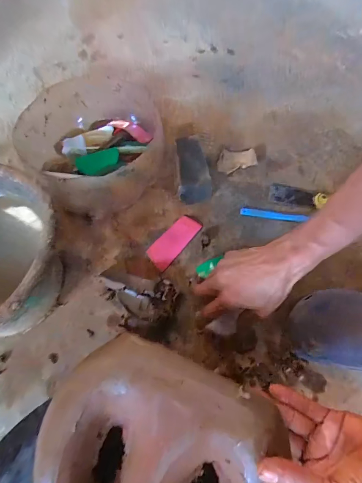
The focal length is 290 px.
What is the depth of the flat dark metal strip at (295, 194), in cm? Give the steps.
Edges: (269, 191), (313, 201)
Physical span ≈ 8.4 cm
Span in pixels = sqrt((313 - 269)^2 + (201 - 191)^2) = 45 px
Distance = focal length * physical span / span in pixels = 290 * 8.4 / 45 = 54.1 cm
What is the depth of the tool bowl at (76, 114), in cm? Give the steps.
Edges: (12, 142), (164, 142)
Physical span ≈ 28.8 cm
Span in pixels = 164 - 12 = 152 px
Distance = focal length * physical span / span in pixels = 290 * 28.8 / 152 = 54.9 cm
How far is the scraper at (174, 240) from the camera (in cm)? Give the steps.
Edges: (194, 218), (152, 263)
Physical span ≈ 10.9 cm
Span in pixels = sqrt((194 - 152)^2 + (263 - 218)^2) = 62 px
Distance = focal length * physical span / span in pixels = 290 * 10.9 / 62 = 51.0 cm
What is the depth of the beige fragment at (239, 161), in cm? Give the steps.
Edges: (216, 163), (257, 162)
Physical span ≈ 8.2 cm
Span in pixels = sqrt((257 - 216)^2 + (163 - 162)^2) = 41 px
Distance = focal length * physical span / span in pixels = 290 * 8.2 / 41 = 58.0 cm
